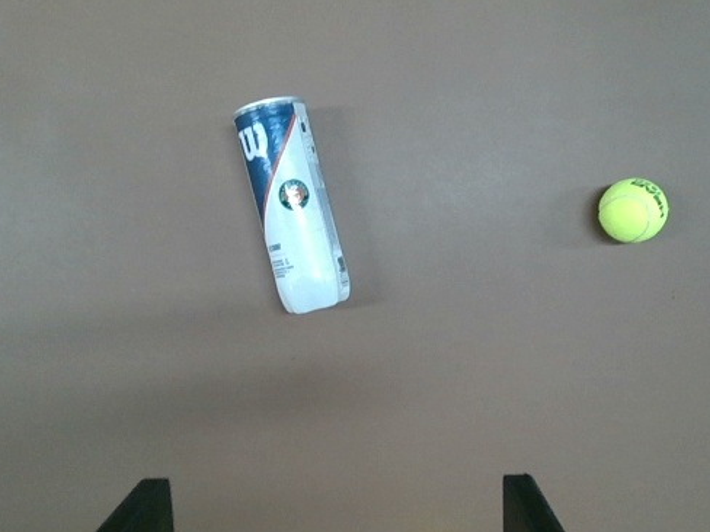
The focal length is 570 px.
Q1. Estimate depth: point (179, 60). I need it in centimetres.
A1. Maybe 61.3 cm.

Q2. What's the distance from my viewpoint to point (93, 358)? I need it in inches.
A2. Approximately 25.1 in.

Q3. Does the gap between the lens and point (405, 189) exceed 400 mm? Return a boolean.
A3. true

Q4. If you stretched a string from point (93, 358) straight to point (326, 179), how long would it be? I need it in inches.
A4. About 13.0 in apart.

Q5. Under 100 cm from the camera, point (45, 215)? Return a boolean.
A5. true

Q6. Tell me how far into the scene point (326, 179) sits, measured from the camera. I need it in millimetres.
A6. Estimated at 618 mm.

